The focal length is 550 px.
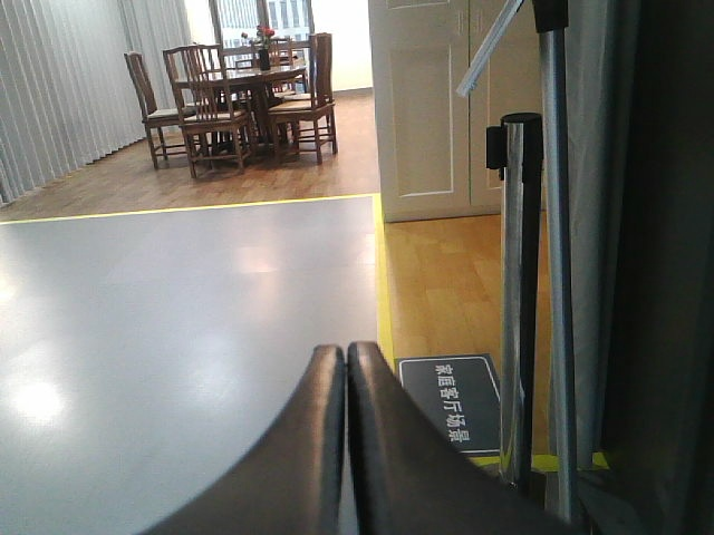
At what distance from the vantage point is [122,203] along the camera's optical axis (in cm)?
383.2

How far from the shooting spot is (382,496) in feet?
0.210

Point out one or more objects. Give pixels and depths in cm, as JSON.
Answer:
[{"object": "floor sign", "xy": [452, 401], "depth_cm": 147.3}]

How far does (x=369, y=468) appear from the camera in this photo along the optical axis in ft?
0.242

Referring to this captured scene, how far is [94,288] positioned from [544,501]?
81.31 inches

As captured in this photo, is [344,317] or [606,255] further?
[344,317]

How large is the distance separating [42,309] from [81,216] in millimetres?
1469

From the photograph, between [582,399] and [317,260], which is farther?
[317,260]

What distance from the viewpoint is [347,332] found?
1863 millimetres

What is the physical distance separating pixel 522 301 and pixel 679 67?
419 millimetres

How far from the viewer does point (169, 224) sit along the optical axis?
3231 mm

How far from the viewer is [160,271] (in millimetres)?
2581

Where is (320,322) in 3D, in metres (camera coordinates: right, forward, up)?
(-0.072, 1.950, -0.287)

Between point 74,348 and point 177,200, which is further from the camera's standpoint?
point 177,200

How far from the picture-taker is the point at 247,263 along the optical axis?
2543 millimetres

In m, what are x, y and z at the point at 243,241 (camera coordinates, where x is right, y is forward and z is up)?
(-0.501, 2.822, 0.005)

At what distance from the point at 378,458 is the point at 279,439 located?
1.5cm

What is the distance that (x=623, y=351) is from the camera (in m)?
1.073
